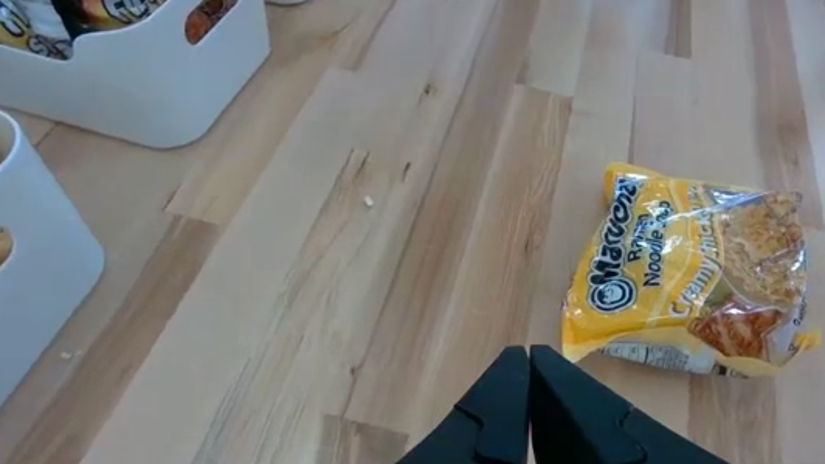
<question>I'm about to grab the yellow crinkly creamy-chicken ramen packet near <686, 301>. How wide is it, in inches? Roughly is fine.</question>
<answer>The yellow crinkly creamy-chicken ramen packet near <686, 301>: about 4in.</answer>
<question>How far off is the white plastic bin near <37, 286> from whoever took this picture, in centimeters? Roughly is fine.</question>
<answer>Close to 21cm.</answer>
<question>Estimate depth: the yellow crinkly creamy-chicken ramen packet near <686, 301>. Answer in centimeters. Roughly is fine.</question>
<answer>I'd estimate 23cm.</answer>
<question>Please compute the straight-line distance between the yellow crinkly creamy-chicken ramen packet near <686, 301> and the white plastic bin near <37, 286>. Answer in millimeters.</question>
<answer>My estimate is 287mm.</answer>
